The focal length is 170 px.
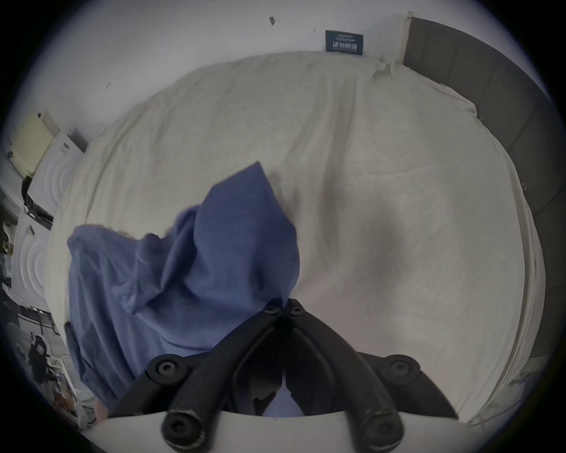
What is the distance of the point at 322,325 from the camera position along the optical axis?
7.4 centimetres

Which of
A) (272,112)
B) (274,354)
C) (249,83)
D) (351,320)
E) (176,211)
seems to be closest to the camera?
(274,354)

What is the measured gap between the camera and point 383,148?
0.150m

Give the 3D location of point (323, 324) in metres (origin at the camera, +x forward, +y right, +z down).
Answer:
(0.075, 0.021, 0.050)

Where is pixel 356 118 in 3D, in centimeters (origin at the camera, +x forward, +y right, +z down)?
(17.1, 9.4, -13.8)

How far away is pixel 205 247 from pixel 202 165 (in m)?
0.121

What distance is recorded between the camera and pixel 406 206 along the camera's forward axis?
0.127m

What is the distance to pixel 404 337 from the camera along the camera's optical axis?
0.307 ft

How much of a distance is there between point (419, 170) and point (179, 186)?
277 mm

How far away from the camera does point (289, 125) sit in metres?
0.185

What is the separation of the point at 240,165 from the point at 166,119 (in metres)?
0.296

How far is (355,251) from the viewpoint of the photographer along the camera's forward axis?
0.121 meters

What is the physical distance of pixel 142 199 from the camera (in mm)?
178

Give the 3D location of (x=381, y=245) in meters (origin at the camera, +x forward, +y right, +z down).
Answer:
(0.120, 0.079, 0.015)

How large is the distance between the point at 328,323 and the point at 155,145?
36.6 centimetres

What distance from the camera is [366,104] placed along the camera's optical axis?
183mm

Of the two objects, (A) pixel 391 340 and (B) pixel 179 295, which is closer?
(A) pixel 391 340

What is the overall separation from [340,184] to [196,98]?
15.46 inches

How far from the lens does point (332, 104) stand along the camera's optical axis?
19.3cm

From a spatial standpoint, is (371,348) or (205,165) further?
(205,165)

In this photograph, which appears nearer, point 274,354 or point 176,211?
point 274,354

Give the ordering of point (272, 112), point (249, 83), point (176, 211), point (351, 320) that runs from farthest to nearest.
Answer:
point (249, 83)
point (272, 112)
point (176, 211)
point (351, 320)

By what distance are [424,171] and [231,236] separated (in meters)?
0.206
